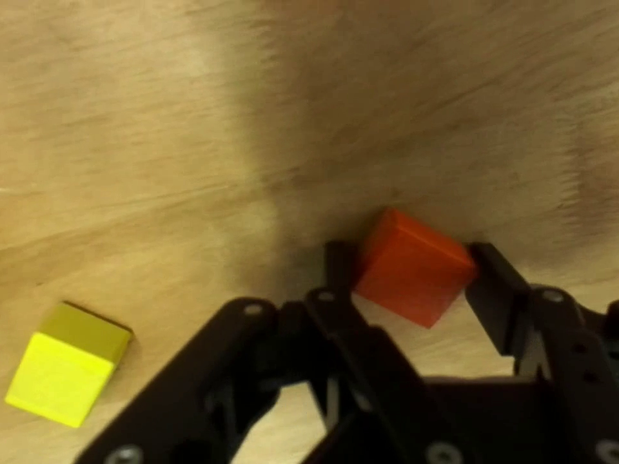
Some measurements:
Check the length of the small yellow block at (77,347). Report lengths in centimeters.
It's 4.0cm long.
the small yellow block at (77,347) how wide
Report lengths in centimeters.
Maybe 2.8cm.
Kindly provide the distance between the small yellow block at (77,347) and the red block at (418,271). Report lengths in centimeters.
Approximately 11.6cm.
